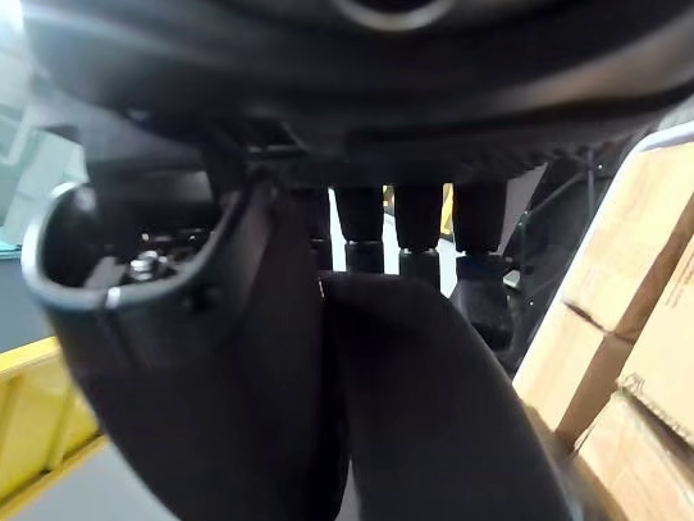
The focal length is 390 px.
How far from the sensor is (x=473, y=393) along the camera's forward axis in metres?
0.069

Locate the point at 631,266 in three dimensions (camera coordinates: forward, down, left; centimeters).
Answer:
(43.5, 0.8, -32.3)

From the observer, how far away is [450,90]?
5.0cm

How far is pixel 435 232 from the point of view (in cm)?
13.7

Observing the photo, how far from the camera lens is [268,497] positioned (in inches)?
2.62

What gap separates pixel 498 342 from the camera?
0.352 feet

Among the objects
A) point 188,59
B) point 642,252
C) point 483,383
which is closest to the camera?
point 188,59

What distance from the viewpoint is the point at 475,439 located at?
0.064m

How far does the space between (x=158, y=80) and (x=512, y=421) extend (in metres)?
0.075

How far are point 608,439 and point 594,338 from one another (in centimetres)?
11.9

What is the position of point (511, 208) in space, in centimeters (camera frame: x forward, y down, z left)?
(12.0, -1.6, -5.1)

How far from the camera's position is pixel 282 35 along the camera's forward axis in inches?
1.83

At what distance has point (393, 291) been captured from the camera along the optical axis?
8.5cm

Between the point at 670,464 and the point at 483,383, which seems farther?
the point at 670,464

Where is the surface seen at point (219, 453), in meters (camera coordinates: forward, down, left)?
(0.061, 0.030, 0.020)

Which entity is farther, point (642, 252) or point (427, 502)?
point (642, 252)

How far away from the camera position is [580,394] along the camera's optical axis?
431 millimetres

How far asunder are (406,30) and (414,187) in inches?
2.97

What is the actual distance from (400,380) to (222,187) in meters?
0.045

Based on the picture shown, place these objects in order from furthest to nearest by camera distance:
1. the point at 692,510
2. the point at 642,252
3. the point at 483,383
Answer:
the point at 642,252 → the point at 692,510 → the point at 483,383

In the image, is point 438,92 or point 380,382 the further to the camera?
point 380,382
